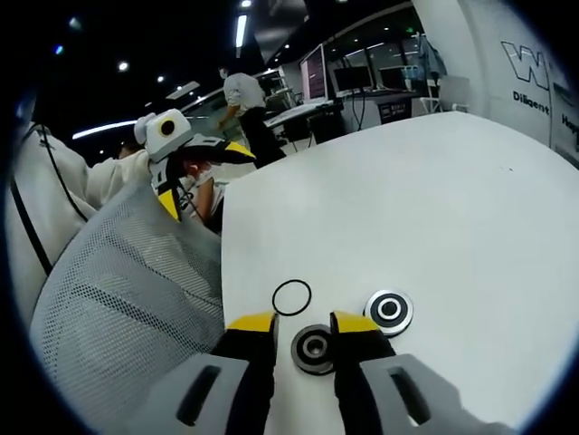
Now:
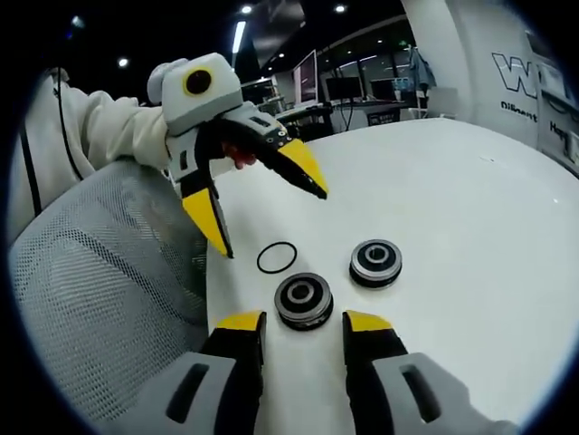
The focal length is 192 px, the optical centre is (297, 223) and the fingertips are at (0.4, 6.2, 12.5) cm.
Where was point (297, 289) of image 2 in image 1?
[312, 344]
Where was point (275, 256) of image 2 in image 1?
[290, 296]
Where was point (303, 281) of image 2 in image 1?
[317, 335]
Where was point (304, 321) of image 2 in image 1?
[318, 370]
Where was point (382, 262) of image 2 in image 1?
[394, 318]
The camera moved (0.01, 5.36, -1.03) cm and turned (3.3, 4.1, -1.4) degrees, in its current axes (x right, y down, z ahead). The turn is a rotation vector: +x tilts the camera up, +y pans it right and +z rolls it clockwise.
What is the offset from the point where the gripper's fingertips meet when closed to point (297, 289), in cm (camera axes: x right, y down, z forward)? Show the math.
In image 1: (312, 344)
Lens distortion: too large to triangulate
Estimated depth ≈ 13.6 cm
Right of the camera ≈ 0.0 cm
Down from the camera ≈ 4.9 cm
Offset = (right, down, depth) − fingertips = (0.0, 4.9, 13.6) − (0.4, 6.2, 12.5) = (-0.4, -1.3, 1.1) cm
Between the fingers? maybe
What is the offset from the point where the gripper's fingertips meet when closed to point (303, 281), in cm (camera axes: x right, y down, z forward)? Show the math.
In image 1: (317, 335)
Lens distortion: too large to triangulate
Estimated depth ≈ 14.1 cm
Right of the camera ≈ 0.5 cm
Down from the camera ≈ 4.4 cm
Offset = (right, down, depth) − fingertips = (0.5, 4.4, 14.1) − (0.4, 6.2, 12.5) = (0.1, -1.8, 1.6) cm
Between the fingers? no
